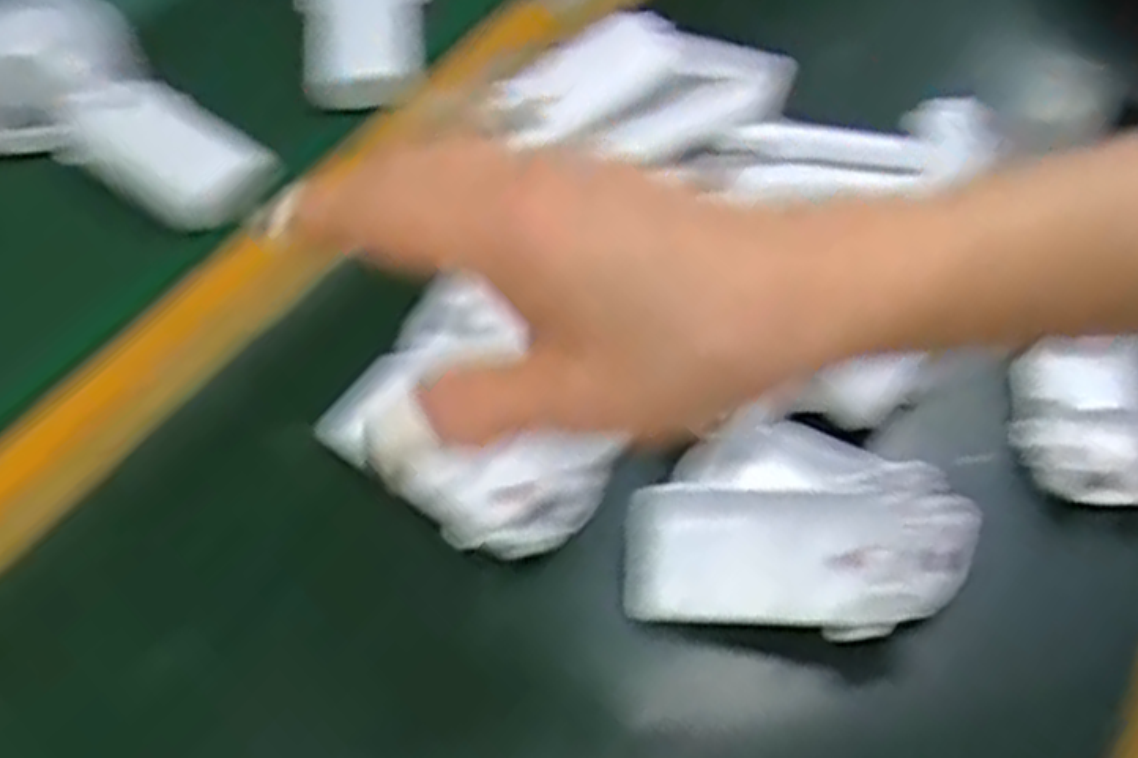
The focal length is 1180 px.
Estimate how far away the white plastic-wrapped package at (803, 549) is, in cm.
40.7
